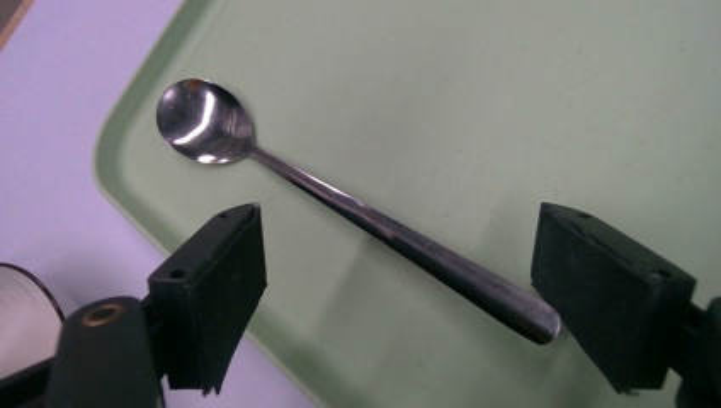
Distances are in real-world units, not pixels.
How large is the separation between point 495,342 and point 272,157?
0.109m

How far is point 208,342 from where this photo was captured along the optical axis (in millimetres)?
69

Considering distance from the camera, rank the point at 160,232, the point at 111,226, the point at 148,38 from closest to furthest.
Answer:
the point at 160,232
the point at 111,226
the point at 148,38

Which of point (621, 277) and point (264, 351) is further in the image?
point (264, 351)

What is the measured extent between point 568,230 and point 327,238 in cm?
8.2

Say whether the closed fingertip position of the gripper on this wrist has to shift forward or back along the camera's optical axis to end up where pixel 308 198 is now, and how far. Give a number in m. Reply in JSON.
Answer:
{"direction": "forward", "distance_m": 0.032}

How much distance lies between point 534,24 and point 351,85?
0.071 meters

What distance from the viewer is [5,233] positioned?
0.222m

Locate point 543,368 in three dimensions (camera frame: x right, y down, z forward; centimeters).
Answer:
(5.1, 4.6, 10.3)

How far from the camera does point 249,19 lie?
0.187 metres

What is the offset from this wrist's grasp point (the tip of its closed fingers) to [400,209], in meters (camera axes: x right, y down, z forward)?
(0.004, -0.005, 0.017)

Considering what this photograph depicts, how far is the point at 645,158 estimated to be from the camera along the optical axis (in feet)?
0.349

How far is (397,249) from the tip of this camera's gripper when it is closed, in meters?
0.013

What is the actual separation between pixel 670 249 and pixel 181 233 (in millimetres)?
177

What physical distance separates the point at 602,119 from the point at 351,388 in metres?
0.116

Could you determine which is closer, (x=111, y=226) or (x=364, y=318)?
(x=364, y=318)

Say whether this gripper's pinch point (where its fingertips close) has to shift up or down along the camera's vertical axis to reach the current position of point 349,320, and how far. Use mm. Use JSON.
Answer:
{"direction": "down", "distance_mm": 33}

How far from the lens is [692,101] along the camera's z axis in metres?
0.106

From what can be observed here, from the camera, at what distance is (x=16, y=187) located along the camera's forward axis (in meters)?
0.231

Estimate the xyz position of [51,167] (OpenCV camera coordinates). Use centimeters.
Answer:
(-18.8, -2.2, 22.2)

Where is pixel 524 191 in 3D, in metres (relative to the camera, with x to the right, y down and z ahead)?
(0.052, -0.004, 0.117)

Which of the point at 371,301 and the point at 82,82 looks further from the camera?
the point at 82,82

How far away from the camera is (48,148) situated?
9.01 inches

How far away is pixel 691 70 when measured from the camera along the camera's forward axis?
0.354 feet

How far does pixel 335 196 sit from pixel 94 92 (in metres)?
0.190

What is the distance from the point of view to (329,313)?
0.428ft

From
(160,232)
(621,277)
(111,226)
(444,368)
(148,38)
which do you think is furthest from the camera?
(148,38)
